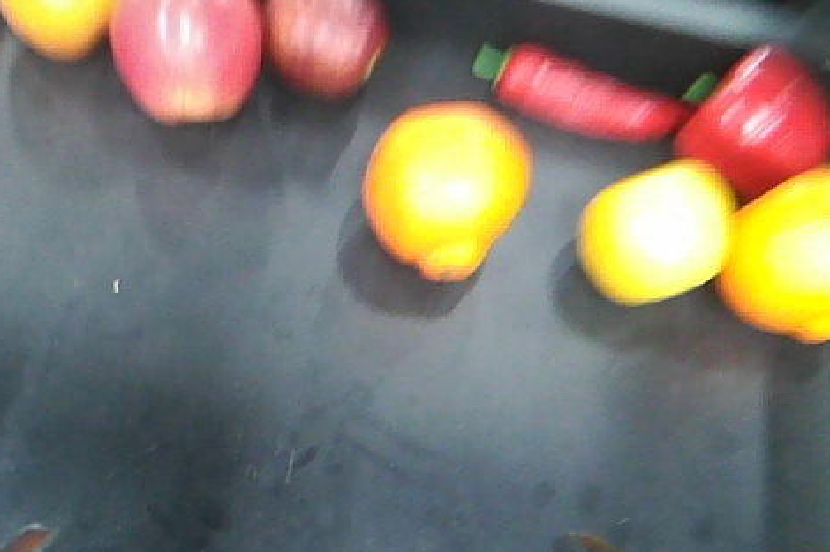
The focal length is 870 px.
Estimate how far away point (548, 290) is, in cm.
55.5
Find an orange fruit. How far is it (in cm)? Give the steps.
Position in the image: (445, 189)
Edges: (380, 141), (509, 224)
Apparent span = √((509 - 380)² + (224 - 141)²) = 153 px
True span ≈ 8.9 cm
Depth = focal length × true span / apparent span = 870 × 8.9 / 153 = 50.6 cm
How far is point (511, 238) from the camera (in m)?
0.568
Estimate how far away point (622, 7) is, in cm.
56.7
